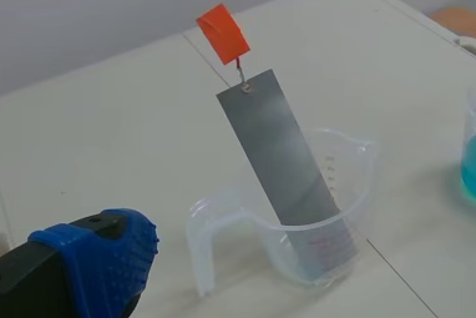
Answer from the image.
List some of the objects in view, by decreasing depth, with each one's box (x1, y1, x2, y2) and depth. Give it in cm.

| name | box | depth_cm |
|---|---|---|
| gray metal strip | [217, 70, 355, 279] | 34.5 |
| clear plastic measuring cup | [186, 130, 378, 297] | 34.1 |
| orange tape tag | [197, 4, 250, 65] | 31.3 |

